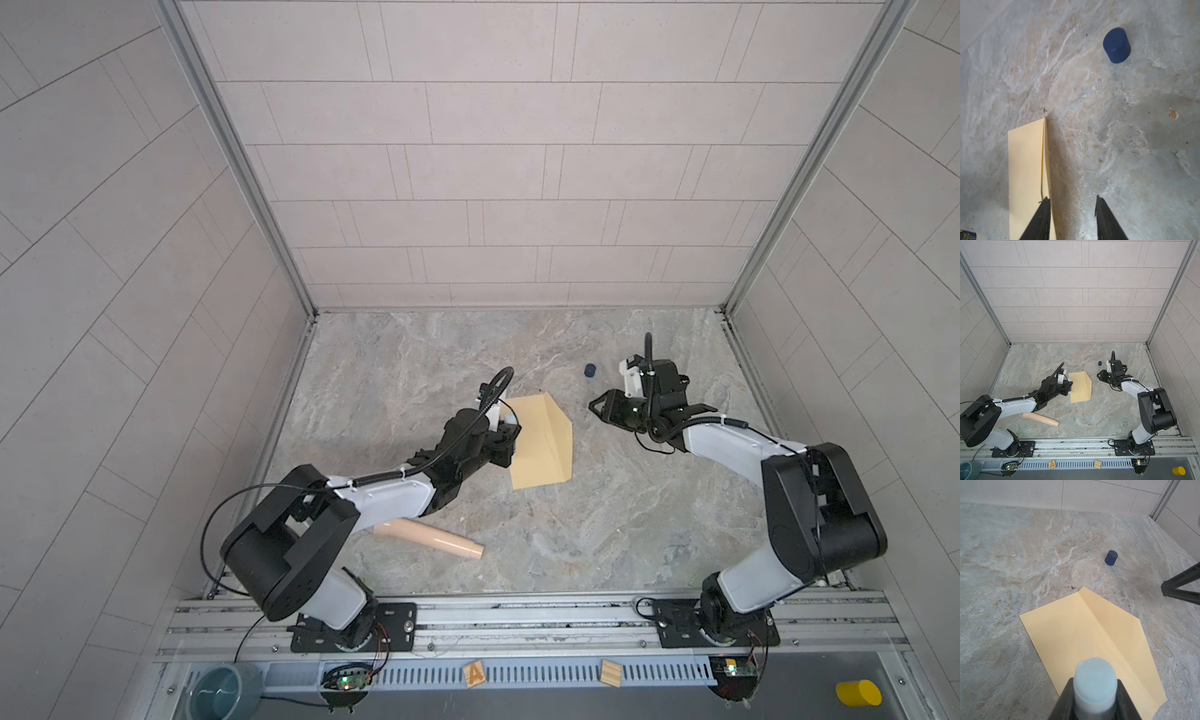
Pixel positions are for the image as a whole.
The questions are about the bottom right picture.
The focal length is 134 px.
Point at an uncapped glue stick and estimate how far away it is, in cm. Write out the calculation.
Position in the image: (1094, 677)
Endpoints: (1073, 688), (1117, 688)
Apparent span = 1117 - 1073 = 44 px
True span: about 2.2 cm
Distance = focal length * true span / apparent span = 134 * 2.2 / 44 = 6.7 cm
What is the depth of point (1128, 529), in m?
0.477
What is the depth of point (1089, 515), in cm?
44.5
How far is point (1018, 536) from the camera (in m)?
0.296
